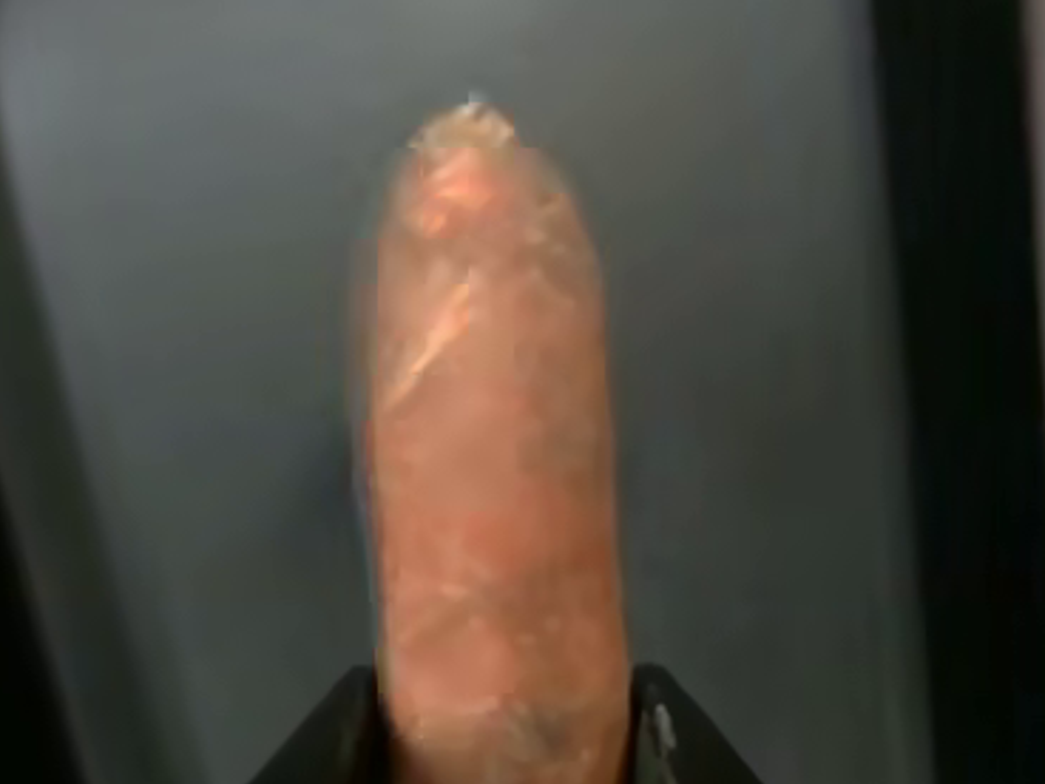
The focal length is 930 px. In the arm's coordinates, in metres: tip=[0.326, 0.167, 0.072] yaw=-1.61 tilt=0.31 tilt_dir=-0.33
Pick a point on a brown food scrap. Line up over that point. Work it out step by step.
Brown food scrap: at (492, 438)
Spot straight below the gripper: (506, 715)
Offset right in the image ≈ -0.002 m
Offset up in the image ≈ 0.031 m
Image right, in the arm's axes = (cos(yaw), sin(yaw)) = (cos(-1.61), sin(-1.61)) = (-0.039, -0.999)
Image up, in the arm's axes = (-sin(yaw), cos(yaw)) = (0.999, -0.039)
Move = offset right × image right + offset up × image up = -0.002 × (-0.039, -0.999) + 0.031 × (0.999, -0.039) = (0.031, 0.001) m
Goal = tip + move = (0.326, 0.167) + (0.031, 0.001) = (0.357, 0.168) m
Length of the move = √(0.031² + 0.001²) = 0.031 m
Already lined up (within 0.02 m)? 0.031 ≥ 0.02, so no
